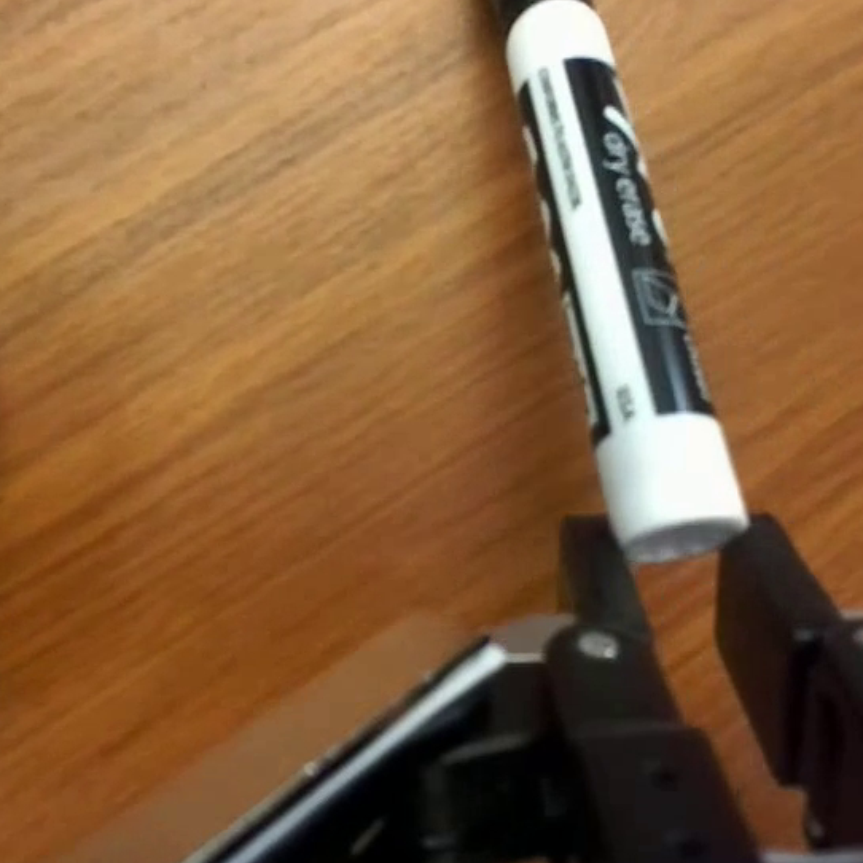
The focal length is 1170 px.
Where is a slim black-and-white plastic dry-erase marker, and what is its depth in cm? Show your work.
Position in the image: (618, 222)
Edge pixels: (548, 238), (656, 211)
Size in pixels = √((656 - 548)² + (238 - 211)²) = 111 px
Actual size ≈ 1.7 cm
Distance from the camera = focal length × actual size / size in pixels = 1170 × 1.7 / 111 = 17.9 cm
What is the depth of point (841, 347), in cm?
22.6
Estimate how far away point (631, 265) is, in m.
0.175
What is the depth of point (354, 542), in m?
0.213
